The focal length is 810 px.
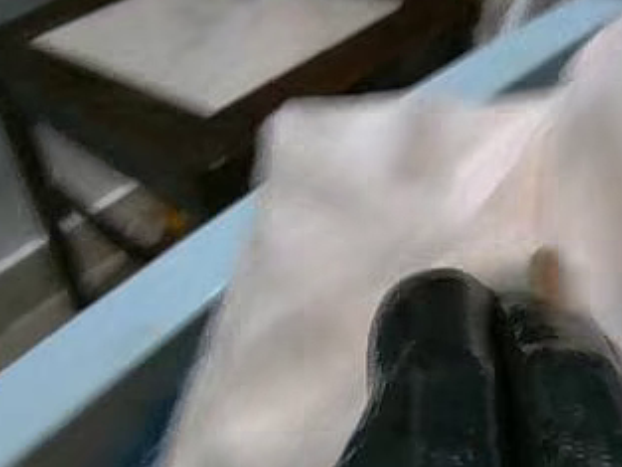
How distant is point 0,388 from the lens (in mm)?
209

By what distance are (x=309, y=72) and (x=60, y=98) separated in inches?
9.27

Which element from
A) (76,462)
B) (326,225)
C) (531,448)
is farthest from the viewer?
(76,462)

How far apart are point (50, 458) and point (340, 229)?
10.3 centimetres

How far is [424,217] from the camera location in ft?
0.42

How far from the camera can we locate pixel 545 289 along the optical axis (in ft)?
0.32

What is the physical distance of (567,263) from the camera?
101mm

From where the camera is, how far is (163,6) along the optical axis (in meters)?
0.94

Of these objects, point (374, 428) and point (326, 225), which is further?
point (326, 225)

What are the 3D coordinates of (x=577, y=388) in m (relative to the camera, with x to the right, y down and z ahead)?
(0.022, 0.013, 0.065)

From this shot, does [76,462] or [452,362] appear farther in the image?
[76,462]

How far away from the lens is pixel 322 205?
14.8cm

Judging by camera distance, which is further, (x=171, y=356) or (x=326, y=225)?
(x=171, y=356)

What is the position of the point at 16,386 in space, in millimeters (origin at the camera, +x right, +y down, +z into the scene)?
(-71, 38, 208)

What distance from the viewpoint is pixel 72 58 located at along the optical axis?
2.810 ft

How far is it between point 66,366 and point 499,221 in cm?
13.4

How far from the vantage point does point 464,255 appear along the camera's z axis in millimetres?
110

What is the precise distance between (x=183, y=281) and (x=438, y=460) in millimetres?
170

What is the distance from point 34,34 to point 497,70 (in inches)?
28.12

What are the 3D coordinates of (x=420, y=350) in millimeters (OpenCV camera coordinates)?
(10, 10, 70)

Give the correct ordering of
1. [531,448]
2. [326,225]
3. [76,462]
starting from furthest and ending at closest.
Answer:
[76,462], [326,225], [531,448]

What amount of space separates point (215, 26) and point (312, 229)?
2.555 feet

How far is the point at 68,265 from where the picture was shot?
110.1 centimetres
